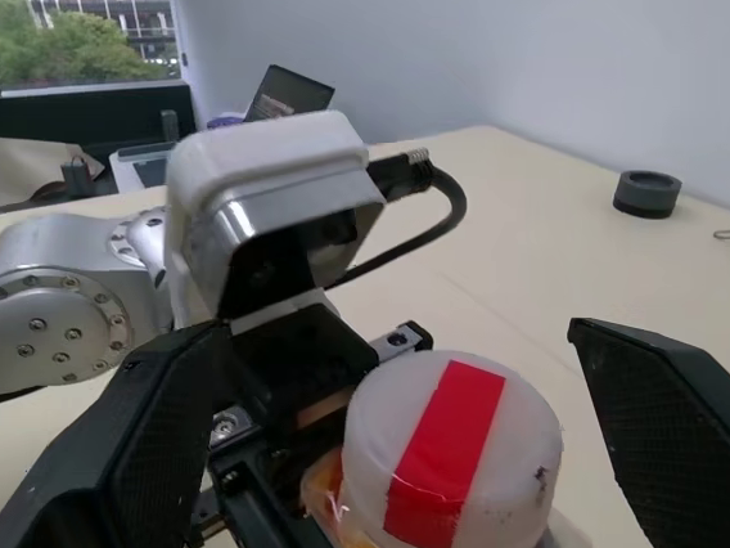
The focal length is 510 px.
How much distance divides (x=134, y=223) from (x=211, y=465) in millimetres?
113

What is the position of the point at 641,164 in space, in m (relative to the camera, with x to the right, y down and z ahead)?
(0.354, -0.140, 0.659)

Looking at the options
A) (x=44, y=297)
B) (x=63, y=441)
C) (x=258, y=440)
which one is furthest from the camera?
(x=44, y=297)

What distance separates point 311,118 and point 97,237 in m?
0.12

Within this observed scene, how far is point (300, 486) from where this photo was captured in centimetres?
12.1

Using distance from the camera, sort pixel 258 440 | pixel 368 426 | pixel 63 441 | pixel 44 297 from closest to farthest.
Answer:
pixel 63 441, pixel 368 426, pixel 258 440, pixel 44 297

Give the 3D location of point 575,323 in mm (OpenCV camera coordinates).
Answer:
(40, 10, 97)

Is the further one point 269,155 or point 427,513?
point 269,155

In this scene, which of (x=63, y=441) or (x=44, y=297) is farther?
(x=44, y=297)

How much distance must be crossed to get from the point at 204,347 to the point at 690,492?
76 mm

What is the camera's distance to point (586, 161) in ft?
2.34

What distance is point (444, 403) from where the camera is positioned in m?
0.09

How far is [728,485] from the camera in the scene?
0.204 feet

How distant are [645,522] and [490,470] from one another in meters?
0.02

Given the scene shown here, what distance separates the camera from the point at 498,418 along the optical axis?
0.09 metres

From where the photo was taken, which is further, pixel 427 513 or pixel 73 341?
pixel 73 341

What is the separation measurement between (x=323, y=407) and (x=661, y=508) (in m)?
0.07

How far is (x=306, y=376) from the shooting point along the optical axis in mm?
129

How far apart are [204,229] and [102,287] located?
0.09m

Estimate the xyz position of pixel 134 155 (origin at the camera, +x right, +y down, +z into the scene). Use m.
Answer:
(-0.476, -0.245, 1.033)

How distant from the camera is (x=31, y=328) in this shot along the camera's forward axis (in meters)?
0.17

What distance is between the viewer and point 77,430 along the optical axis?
6.2 centimetres

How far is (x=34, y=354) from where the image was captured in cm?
17.7
